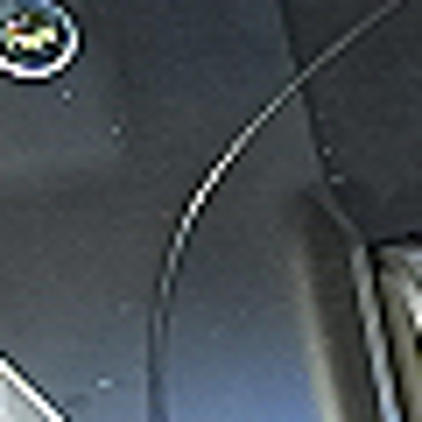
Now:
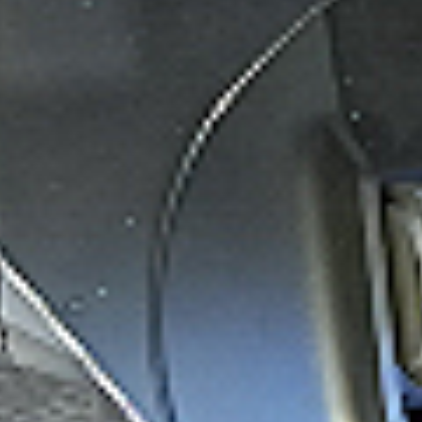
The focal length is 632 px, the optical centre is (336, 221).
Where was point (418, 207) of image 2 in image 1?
[410, 273]
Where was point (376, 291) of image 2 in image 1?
[376, 360]
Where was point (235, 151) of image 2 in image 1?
[224, 229]
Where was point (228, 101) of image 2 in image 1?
[214, 181]
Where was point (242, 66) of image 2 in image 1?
[224, 146]
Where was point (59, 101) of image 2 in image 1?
[48, 197]
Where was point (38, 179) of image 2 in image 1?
[32, 276]
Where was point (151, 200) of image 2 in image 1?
[144, 287]
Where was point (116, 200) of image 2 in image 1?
[109, 290]
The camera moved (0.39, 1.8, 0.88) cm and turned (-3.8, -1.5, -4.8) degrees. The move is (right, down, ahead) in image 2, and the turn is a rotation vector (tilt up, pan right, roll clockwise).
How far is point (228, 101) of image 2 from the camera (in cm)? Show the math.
Same point in image 1: (214, 181)
Lens distortion: small
With the camera's turn undone = (214, 181) rotated by (3.8, 1.5, 4.8) degrees = (236, 130)
Parallax in y = 130 - 101 = 29 px
Pixels from centre = 130 - 221 = -91 px
Depth = (focal length * move down - pixels from centre * move ahead) / parallax = (632 * 1.8 - (-91) * 0.88) / 29 = (1137.6 - (-80.08)) / 29 = 1217.68 / 29 = 42.0 cm
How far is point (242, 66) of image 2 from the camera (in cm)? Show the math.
Same point in image 1: (224, 146)
Lens distortion: small
With the camera's turn undone = (224, 146) rotated by (3.8, 1.5, 4.8) degrees = (248, 95)
Parallax in y = 95 - 66 = 29 px
Pixels from centre = 95 - 221 = -126 px
Depth = (focal length * move down - pixels from centre * move ahead) / parallax = (632 * 1.8 - (-126) * 0.88) / 29 = (1137.6 - (-110.88)) / 29 = 1248.48 / 29 = 43.1 cm
